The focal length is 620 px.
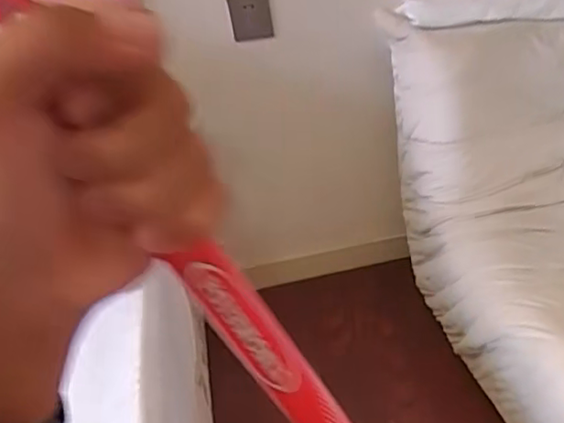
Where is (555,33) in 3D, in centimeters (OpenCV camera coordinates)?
(60.9, -39.1, 137.8)

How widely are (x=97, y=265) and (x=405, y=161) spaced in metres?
1.33

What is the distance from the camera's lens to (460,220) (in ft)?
4.53

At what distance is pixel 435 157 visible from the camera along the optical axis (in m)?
1.39

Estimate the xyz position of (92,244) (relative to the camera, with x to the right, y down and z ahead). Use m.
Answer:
(-0.062, 0.013, 0.226)

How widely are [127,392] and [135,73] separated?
72.7 centimetres

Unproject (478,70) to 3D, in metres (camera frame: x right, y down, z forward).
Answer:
(0.433, -0.304, 1.371)

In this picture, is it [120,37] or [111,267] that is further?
[111,267]

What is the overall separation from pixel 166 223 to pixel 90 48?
0.188 feet

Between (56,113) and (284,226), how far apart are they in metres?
1.77

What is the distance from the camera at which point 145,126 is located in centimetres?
20.8

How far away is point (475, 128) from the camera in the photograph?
1442 mm

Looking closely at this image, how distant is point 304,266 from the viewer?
1900 millimetres

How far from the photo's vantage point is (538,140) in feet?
4.73

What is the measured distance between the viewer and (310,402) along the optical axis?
281 mm

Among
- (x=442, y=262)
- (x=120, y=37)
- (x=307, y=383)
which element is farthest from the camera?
(x=442, y=262)

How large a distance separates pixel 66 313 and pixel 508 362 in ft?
3.27

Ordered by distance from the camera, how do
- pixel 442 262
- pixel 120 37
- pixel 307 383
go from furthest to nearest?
pixel 442 262, pixel 307 383, pixel 120 37

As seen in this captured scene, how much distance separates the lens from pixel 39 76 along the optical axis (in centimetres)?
19.9

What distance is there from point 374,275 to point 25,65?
169.4 centimetres

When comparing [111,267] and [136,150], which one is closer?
[136,150]

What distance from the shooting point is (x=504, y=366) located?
3.622ft
